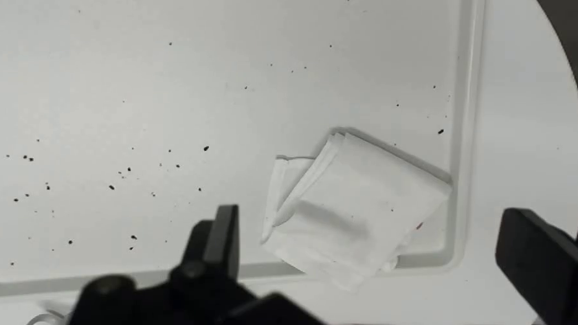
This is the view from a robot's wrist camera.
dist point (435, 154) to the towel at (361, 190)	96 millimeters
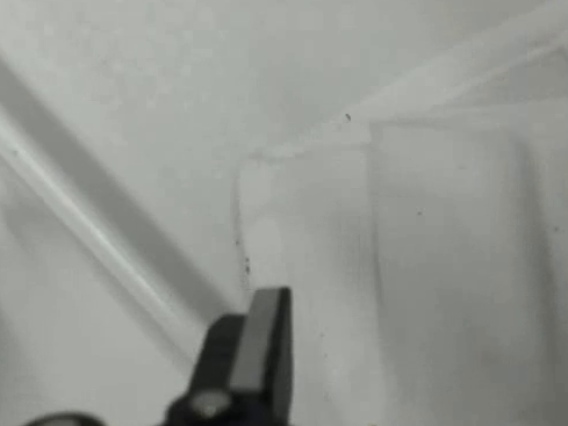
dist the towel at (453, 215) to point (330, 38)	76 millimeters
